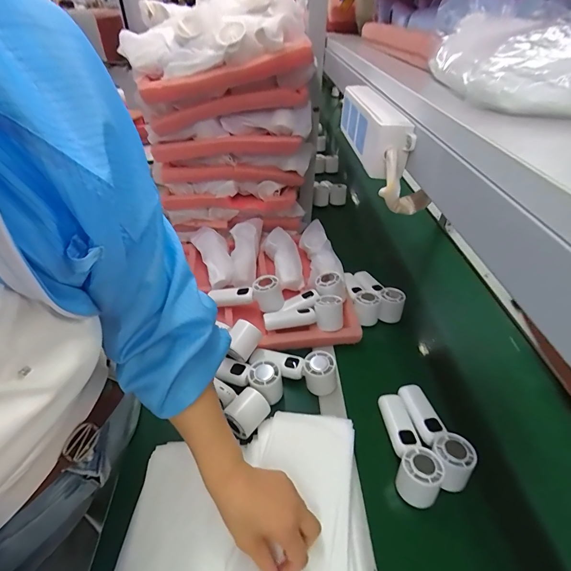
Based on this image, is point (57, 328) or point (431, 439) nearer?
point (57, 328)

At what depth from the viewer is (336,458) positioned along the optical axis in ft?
1.546

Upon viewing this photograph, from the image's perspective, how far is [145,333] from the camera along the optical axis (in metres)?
0.350

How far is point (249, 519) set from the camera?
356 millimetres

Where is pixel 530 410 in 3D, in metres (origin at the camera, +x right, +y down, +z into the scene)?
(0.432, 0.221, 0.591)

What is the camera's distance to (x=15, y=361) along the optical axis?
220 millimetres

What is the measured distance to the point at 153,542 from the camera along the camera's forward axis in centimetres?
41.6

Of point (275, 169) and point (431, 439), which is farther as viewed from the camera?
point (275, 169)

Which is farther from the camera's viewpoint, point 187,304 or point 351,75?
point 351,75

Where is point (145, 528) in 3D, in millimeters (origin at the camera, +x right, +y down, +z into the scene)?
(-178, 309, 427)

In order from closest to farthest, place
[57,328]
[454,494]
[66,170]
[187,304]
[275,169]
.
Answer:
[66,170]
[57,328]
[187,304]
[454,494]
[275,169]

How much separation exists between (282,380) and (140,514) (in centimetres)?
27.0

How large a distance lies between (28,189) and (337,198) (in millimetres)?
1029

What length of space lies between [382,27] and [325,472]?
65.3cm

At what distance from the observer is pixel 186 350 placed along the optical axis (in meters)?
0.351

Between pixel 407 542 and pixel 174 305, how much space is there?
1.515ft

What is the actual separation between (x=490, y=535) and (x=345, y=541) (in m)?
0.199

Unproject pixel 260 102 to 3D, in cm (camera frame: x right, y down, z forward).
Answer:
(-5.0, -36.7, 67.1)

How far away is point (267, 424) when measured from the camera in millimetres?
521

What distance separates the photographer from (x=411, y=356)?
2.024 ft

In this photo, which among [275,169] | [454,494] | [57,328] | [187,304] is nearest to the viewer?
[57,328]

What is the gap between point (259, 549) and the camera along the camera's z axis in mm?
358

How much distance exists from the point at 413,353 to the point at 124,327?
0.500 metres
